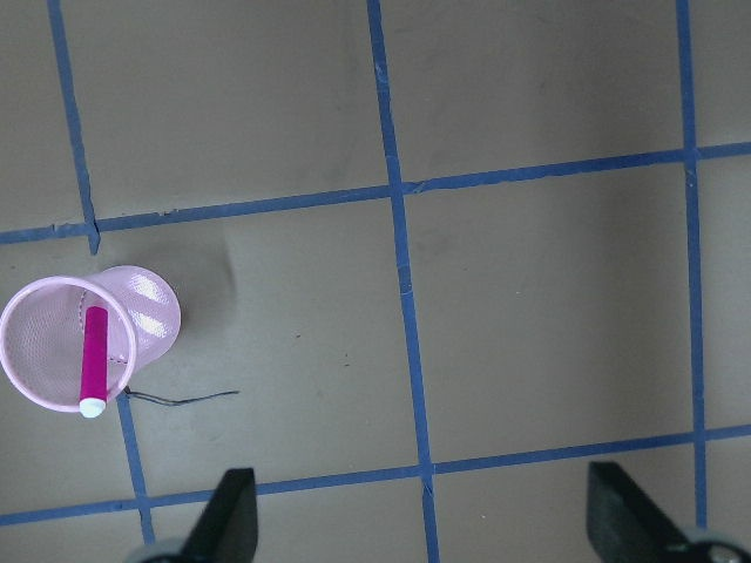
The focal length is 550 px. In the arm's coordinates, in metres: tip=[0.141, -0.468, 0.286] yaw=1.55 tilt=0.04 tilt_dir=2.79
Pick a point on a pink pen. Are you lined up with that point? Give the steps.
Pink pen: at (92, 404)
Where the gripper would land: (388, 325)
Error right in the image ≈ -0.189 m
Error up in the image ≈ -0.027 m
Image right, in the arm's axes = (cos(yaw), sin(yaw)) = (cos(1.55), sin(1.55)) = (0.021, 1.000)
Image up, in the arm's axes = (-sin(yaw), cos(yaw)) = (-1.000, 0.021)
Move = error right · image right + error up · image up = -0.189 · (0.021, 1.000) + (-0.027) · (-1.000, 0.021) = (0.023, -0.190) m
New position = tip + move = (0.141, -0.468) + (0.023, -0.190) = (0.164, -0.658) m
Length of the move = √(0.023² + (-0.190)²) = 0.191 m
Lined up (within 0.02 m)? 0.191 ≥ 0.02, so no
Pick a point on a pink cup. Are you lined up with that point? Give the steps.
Pink cup: at (42, 317)
Where the gripper would land: (388, 325)
Error right in the image ≈ -0.246 m
Error up in the image ≈ 0.023 m
Image right, in the arm's axes = (cos(yaw), sin(yaw)) = (cos(1.55), sin(1.55)) = (0.021, 1.000)
Image up, in the arm's axes = (-sin(yaw), cos(yaw)) = (-1.000, 0.021)
Move = error right · image right + error up · image up = -0.246 · (0.021, 1.000) + 0.023 · (-1.000, 0.021) = (-0.028, -0.246) m
New position = tip + move = (0.141, -0.468) + (-0.028, -0.246) = (0.113, -0.714) m
Length of the move = √((-0.028)² + (-0.246)²) = 0.248 m
Lined up (within 0.02 m)? 0.248 ≥ 0.02, so no
